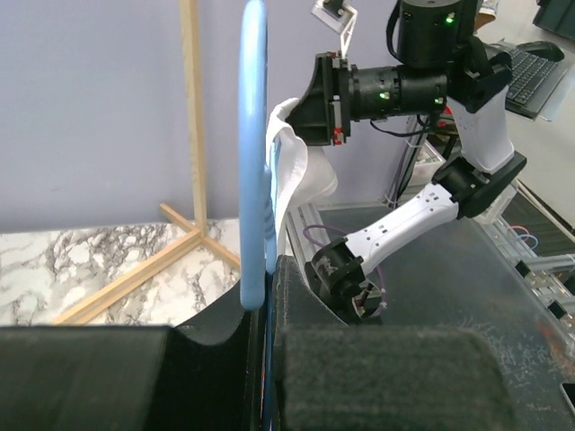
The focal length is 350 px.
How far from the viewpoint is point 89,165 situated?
70.6 centimetres

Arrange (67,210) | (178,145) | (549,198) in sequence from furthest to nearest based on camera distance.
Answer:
(549,198) > (67,210) > (178,145)

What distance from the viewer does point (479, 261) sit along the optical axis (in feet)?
2.683

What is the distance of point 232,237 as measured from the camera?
784mm

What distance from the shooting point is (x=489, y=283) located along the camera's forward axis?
2.533 feet

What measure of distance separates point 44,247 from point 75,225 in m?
0.104

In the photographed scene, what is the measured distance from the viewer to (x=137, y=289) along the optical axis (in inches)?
25.93

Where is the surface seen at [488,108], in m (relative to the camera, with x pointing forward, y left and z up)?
(0.440, -0.249, 0.141)

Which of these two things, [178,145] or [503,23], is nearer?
[178,145]

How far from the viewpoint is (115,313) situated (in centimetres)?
61.9

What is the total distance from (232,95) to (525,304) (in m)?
0.741

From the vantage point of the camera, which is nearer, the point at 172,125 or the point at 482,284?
the point at 172,125

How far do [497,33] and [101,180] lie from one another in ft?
8.962

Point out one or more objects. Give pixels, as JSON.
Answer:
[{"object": "blue hanger", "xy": [254, 153]}]

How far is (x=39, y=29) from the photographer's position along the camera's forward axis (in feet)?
1.754

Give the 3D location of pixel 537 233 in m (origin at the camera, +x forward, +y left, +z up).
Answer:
(2.150, -1.523, -0.084)

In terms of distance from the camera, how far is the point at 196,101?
53.7 cm

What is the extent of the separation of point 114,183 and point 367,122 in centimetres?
56.1
